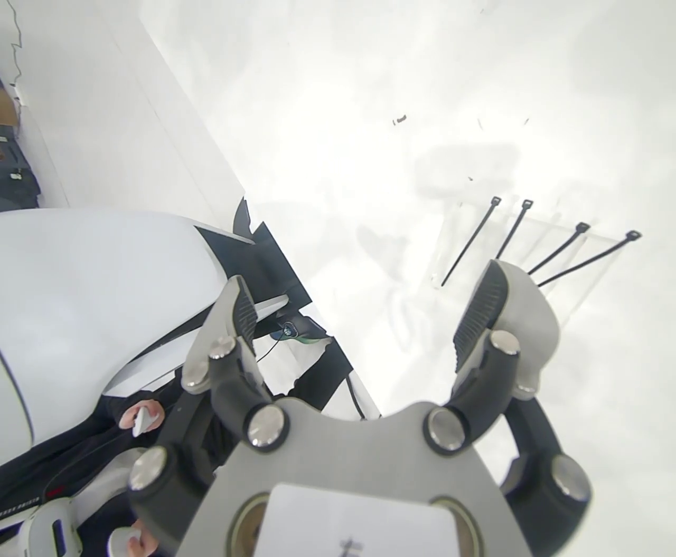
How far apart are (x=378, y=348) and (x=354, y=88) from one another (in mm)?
264

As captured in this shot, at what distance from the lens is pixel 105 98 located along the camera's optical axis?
5.566 feet

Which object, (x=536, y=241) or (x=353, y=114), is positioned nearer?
(x=536, y=241)

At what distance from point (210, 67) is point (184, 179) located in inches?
63.37

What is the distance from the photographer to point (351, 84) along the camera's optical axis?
0.205 metres

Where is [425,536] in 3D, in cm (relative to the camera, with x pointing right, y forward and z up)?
(1.1, 4.0, -4.7)

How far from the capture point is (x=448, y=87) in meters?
0.173

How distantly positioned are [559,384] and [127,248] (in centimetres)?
45.1

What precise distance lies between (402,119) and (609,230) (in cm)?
16.5

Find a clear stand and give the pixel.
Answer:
(570,296)

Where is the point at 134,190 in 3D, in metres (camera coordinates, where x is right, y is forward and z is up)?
(-1.776, 1.872, 0.555)

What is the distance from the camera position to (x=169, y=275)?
0.950ft

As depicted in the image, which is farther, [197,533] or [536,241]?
[536,241]

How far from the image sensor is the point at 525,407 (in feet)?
0.239

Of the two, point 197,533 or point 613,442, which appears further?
point 613,442

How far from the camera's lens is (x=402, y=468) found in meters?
0.049

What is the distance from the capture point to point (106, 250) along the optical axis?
254 mm

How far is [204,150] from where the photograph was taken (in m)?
1.366
